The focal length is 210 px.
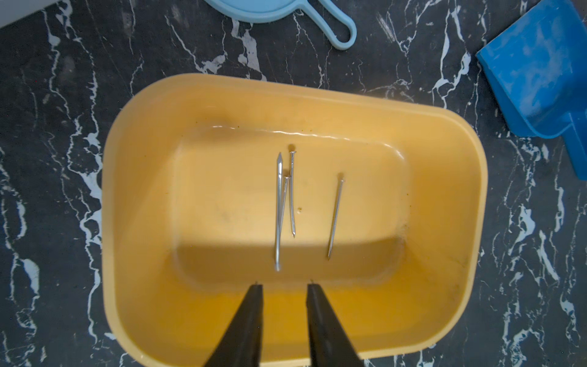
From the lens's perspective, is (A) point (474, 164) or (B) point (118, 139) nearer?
(B) point (118, 139)

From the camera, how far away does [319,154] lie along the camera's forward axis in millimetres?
185

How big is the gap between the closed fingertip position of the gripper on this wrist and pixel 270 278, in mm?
100

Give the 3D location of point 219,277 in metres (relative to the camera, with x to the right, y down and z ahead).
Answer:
(-0.059, 0.081, 0.180)

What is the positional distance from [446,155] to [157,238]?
23.0 cm

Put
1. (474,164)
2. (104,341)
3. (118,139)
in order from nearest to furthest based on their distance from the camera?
(118,139)
(474,164)
(104,341)

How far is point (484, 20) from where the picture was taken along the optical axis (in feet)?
0.684

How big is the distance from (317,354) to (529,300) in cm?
36.6

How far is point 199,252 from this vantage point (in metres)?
0.175

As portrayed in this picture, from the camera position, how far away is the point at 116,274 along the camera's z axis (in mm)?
111

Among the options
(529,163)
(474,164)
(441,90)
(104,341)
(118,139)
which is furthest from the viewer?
(529,163)

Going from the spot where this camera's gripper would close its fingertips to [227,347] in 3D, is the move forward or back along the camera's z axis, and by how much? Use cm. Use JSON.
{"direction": "back", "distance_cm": 3.5}

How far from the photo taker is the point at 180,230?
0.559 feet

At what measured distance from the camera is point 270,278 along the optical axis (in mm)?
188

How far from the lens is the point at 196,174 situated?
0.169 meters

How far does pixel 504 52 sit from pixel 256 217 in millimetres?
298

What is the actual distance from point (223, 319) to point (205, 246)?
5.4 centimetres

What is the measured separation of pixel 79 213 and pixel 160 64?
0.415 feet

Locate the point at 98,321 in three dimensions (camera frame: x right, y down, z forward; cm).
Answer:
(-15.7, 11.1, 17.1)

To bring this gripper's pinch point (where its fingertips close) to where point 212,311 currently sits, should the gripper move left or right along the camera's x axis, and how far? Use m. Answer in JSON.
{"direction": "left", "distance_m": 0.058}

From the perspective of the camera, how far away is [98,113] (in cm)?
15.7

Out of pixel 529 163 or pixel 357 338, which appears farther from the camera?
pixel 529 163

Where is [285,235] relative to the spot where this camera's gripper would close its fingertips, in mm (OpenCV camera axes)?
(-2, -3, 92)

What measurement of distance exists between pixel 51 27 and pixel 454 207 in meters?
0.328

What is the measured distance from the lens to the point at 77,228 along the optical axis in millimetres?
161

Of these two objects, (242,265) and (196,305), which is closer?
(196,305)

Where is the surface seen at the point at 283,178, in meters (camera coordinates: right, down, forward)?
(-0.003, -0.001, 0.181)
